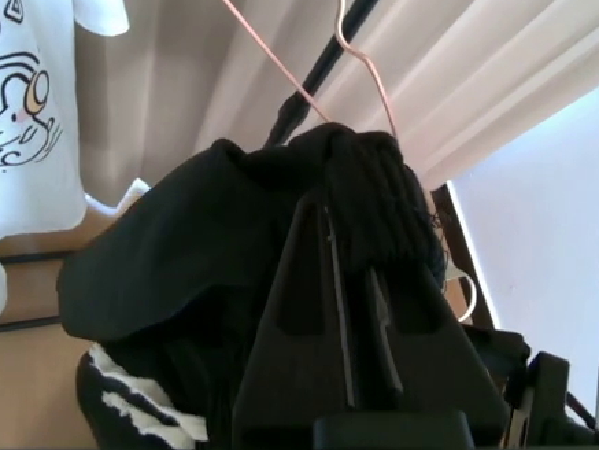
Between the spot at column 517, row 220 and the spot at column 76, row 238, the lens is nearest to the spot at column 76, row 238.
From the viewpoint of this photo, the spot at column 524, row 280 is 142 centimetres away.
Along the camera's viewing axis, the spot at column 476, row 170 is 155 centimetres out.
As for the spot at column 70, row 203 and the spot at column 137, row 13, the farther away is the spot at column 70, row 203.
Between the spot at column 524, row 280 and the spot at column 137, row 13, the distance is 132 centimetres.
